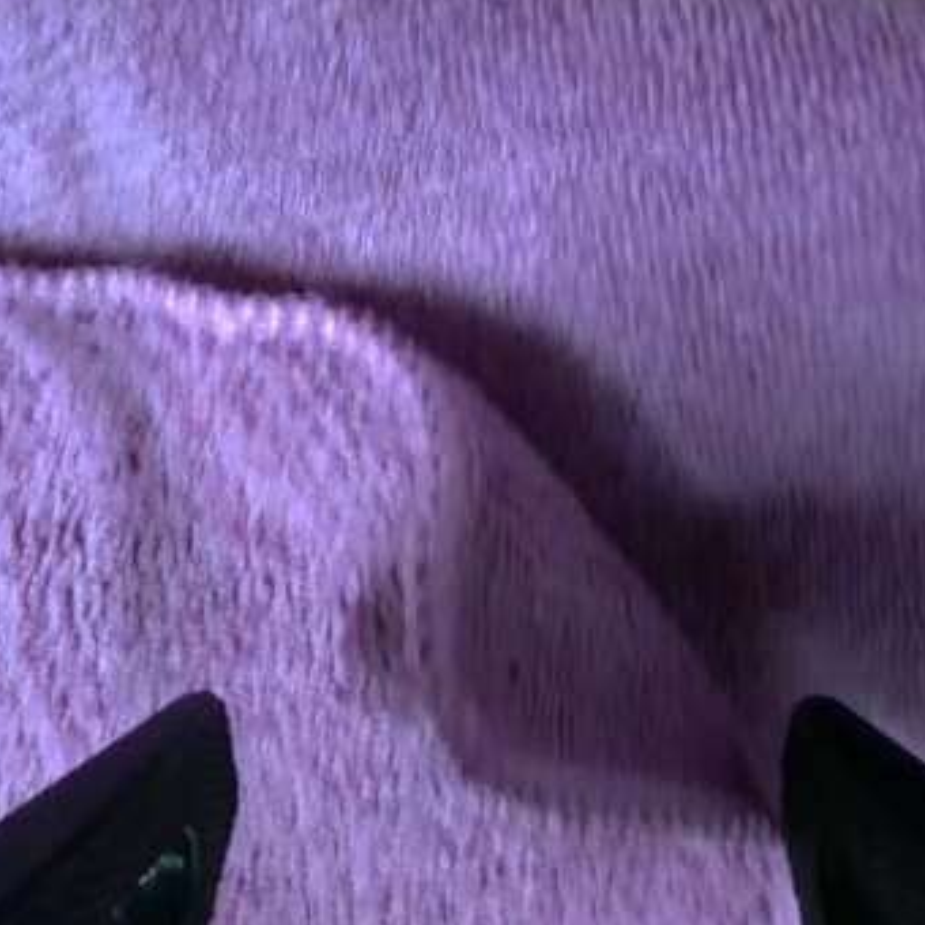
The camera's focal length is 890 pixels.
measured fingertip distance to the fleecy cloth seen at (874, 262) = 6.5 centimeters.
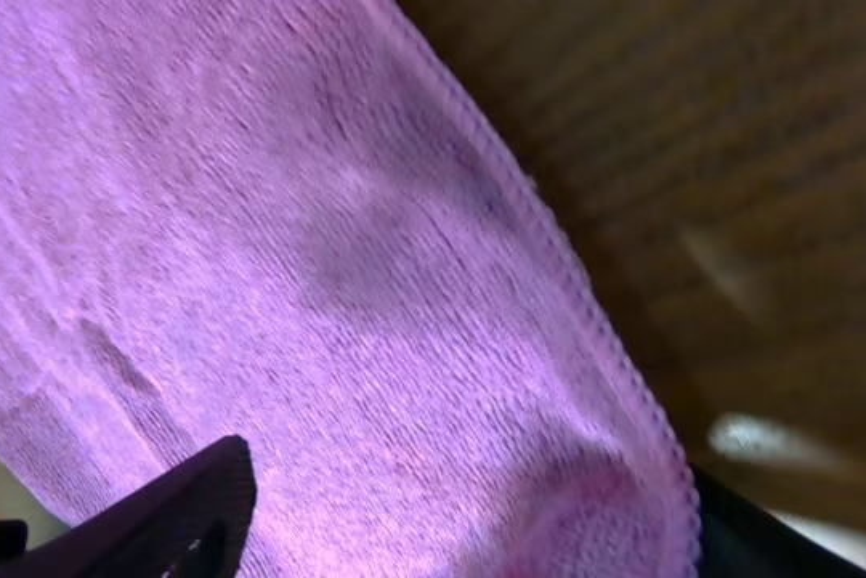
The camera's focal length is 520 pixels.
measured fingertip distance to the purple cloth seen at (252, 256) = 6.6 centimeters.
